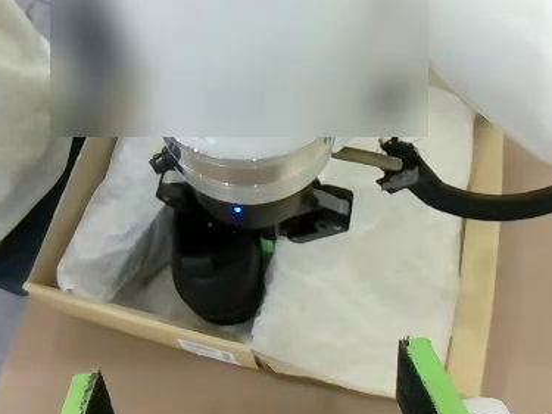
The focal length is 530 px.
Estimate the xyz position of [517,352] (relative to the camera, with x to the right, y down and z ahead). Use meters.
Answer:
(0.251, 0.151, 0.504)

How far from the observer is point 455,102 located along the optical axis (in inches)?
22.66

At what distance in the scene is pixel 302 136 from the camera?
208 millimetres

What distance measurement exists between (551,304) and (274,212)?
39.6 centimetres

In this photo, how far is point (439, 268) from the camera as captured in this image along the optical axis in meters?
0.519

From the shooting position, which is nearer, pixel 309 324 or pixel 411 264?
pixel 309 324

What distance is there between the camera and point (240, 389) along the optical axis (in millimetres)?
506

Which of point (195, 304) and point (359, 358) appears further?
point (359, 358)

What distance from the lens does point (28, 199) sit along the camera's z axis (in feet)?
2.072

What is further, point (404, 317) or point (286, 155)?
point (404, 317)

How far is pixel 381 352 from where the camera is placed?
0.459m

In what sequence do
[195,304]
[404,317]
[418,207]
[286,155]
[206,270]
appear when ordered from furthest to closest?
[418,207] > [404,317] > [195,304] > [206,270] > [286,155]

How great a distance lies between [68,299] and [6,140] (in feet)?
0.775

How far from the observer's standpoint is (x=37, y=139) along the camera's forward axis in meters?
0.600

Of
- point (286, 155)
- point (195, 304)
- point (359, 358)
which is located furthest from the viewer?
point (359, 358)

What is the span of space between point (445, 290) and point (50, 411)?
0.427 m

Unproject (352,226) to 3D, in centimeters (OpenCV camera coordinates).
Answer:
(6.8, 1.7, 47.0)

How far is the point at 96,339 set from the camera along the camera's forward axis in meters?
0.532

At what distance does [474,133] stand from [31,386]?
1.890 feet

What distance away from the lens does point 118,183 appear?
19.60 inches

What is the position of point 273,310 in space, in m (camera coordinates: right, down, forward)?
(-0.002, 0.080, 0.408)

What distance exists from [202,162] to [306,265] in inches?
8.88
